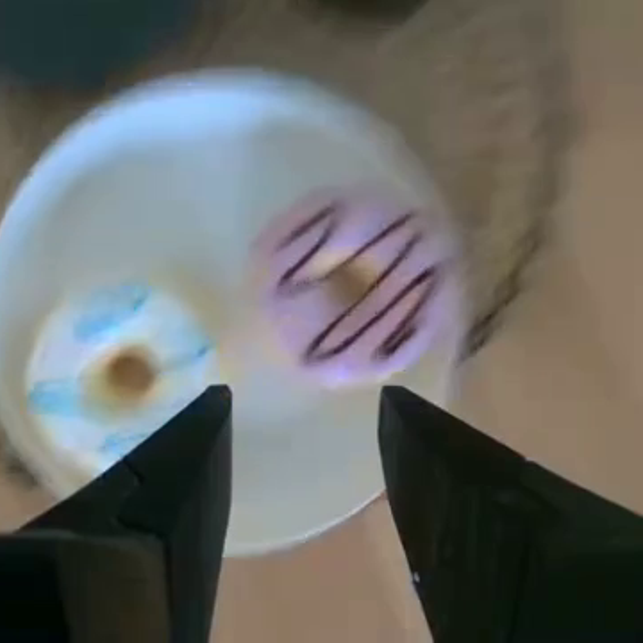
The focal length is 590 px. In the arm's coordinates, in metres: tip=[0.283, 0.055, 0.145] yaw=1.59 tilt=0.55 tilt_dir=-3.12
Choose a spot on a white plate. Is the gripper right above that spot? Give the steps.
White plate: at (149, 197)
Where the gripper would land: (286, 425)
Offset right in the image ≈ -0.063 m
Offset up in the image ≈ 0.101 m
Image right, in the arm's axes = (cos(yaw), sin(yaw)) = (cos(1.59), sin(1.59)) = (-0.019, 1.000)
Image up, in the arm's axes = (-sin(yaw), cos(yaw)) = (-1.000, -0.019)
Move = offset right × image right + offset up × image up = -0.063 × (-0.019, 1.000) + 0.101 × (-1.000, -0.019) = (-0.100, -0.065) m
New position = tip + move = (0.283, 0.055) + (-0.100, -0.065) = (0.183, -0.010) m
Length of the move = √((-0.100)² + (-0.065)²) = 0.119 m
Lined up (within 0.02 m)? 0.119 ≥ 0.02, so no
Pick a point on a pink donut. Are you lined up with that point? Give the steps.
Pink donut: at (352, 252)
Where the gripper would land: (286, 425)
Offset right in the image ≈ 0.025 m
Offset up in the image ≈ 0.069 m
Image right, in the arm's axes = (cos(yaw), sin(yaw)) = (cos(1.59), sin(1.59)) = (-0.019, 1.000)
Image up, in the arm's axes = (-sin(yaw), cos(yaw)) = (-1.000, -0.019)
Move = offset right × image right + offset up × image up = 0.025 × (-0.019, 1.000) + 0.069 × (-1.000, -0.019) = (-0.069, 0.024) m
New position = tip + move = (0.283, 0.055) + (-0.069, 0.024) = (0.214, 0.079) m
Length of the move = √((-0.069)² + 0.024²) = 0.073 m
Lined up (within 0.02 m)? 0.073 ≥ 0.02, so no
